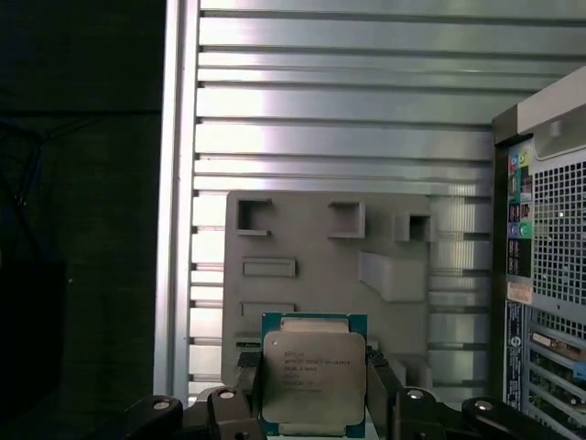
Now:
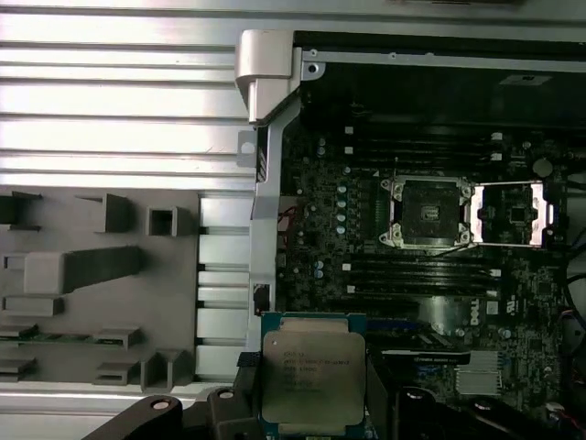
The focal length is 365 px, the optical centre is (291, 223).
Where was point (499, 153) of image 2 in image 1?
out of view
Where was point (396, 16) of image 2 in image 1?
out of view
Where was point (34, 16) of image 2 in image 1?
[261, 22]
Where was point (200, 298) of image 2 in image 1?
[430, 303]
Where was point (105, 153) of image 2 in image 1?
[334, 159]
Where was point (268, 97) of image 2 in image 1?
out of view
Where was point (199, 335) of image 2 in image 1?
[429, 339]
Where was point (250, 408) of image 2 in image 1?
on the gripper
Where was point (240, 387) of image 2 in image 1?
on the gripper
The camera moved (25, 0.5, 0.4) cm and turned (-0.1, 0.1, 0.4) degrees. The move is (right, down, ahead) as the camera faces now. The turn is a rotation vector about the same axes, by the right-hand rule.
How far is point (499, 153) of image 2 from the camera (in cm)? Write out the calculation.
In image 1: out of view, so can't triangulate
Estimated depth ≈ 36.3 cm
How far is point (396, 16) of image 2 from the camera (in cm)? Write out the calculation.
In image 1: out of view, so can't triangulate
Estimated depth ≈ 40.0 cm
